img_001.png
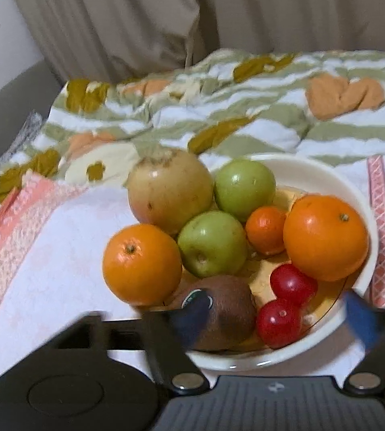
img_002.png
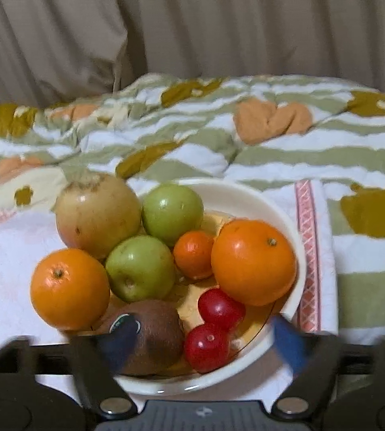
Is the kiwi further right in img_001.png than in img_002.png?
yes
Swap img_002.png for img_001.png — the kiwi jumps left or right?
right
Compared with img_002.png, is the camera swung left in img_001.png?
yes
